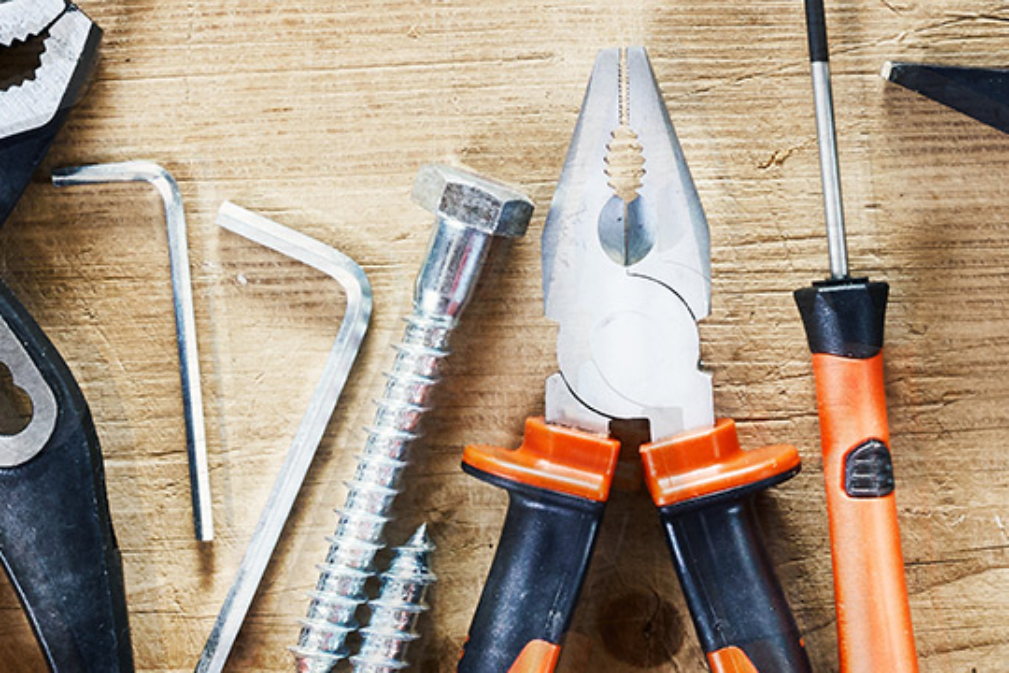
Q: what is distance between the plier jaw at pixel x=626, y=262 and point x=778, y=195
A) 2.0 cm
B) 4.0 cm
C) 0.5 cm
D) 1.0 cm
A: B
Q: Determine the distance from point x=268, y=206 to point x=959, y=541.
A) 14.9 cm
B) 118.4 cm
C) 29.7 cm
D) 59.3 cm
A: A
Q: How far back from the lens is the plier jaw at pixel x=626, y=262?
A) 13.0 cm
B) 6.8 cm
C) 24.7 cm
D) 47.0 cm
A: D
